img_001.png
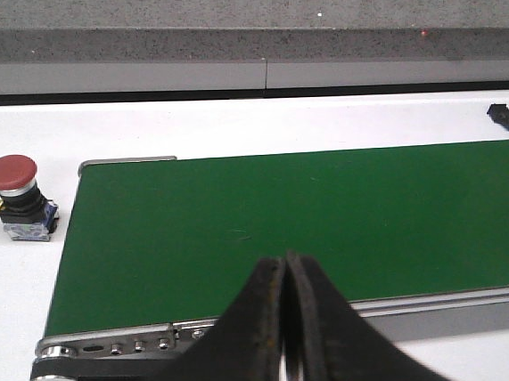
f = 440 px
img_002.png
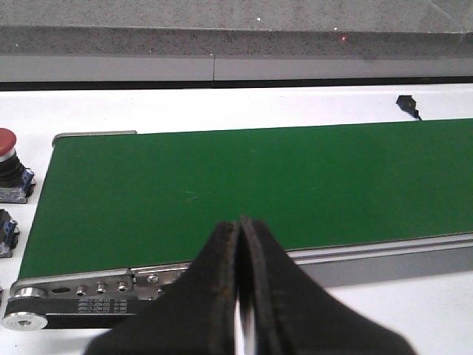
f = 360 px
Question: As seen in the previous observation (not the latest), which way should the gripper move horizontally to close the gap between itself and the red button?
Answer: left

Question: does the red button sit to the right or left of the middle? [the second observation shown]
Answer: left

